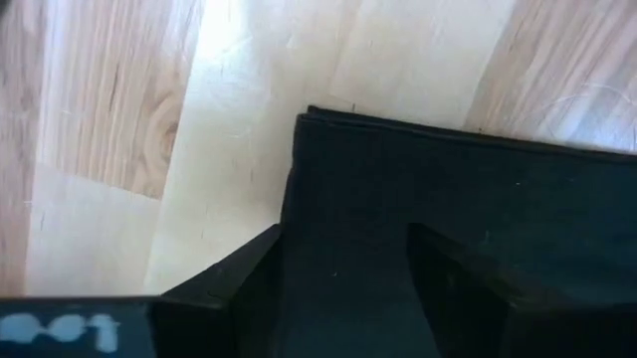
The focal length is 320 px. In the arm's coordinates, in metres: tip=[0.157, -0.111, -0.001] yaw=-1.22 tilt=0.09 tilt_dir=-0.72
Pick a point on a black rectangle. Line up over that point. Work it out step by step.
Black rectangle: pixel (348, 200)
Going straight down, the gripper lands at: (346, 224)
Error right in the image ≈ 0.002 m
Error up in the image ≈ 0.010 m
Image right, in the arm's axes = (cos(yaw), sin(yaw)) = (cos(-1.22), sin(-1.22)) = (0.344, -0.939)
Image up, in the arm's axes = (-sin(yaw), cos(yaw)) = (0.939, 0.344)
Move = error right · image right + error up · image up = 0.002 · (0.344, -0.939) + 0.010 · (0.939, 0.344) = (0.010, 0.002) m
Goal = tip + move = (0.157, -0.111) + (0.010, 0.002) = (0.167, -0.109) m
Distance to move = √(0.010² + 0.002²) = 0.010 m
Lined up to begin with (within 0.02 m)? 0.010 < 0.02, so yes
